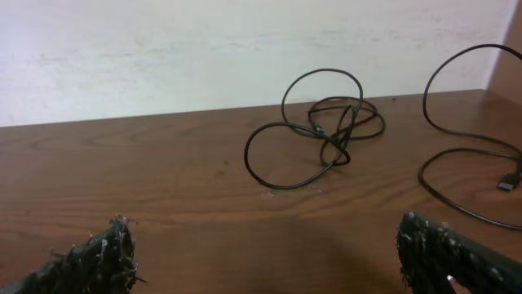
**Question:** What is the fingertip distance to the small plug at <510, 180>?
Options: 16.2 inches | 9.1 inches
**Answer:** 16.2 inches

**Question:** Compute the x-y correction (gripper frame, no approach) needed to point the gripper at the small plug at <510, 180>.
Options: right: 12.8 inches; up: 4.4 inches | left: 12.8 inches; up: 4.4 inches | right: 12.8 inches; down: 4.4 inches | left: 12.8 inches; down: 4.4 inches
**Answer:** right: 12.8 inches; down: 4.4 inches

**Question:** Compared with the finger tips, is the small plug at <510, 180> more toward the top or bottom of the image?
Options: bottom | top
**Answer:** top

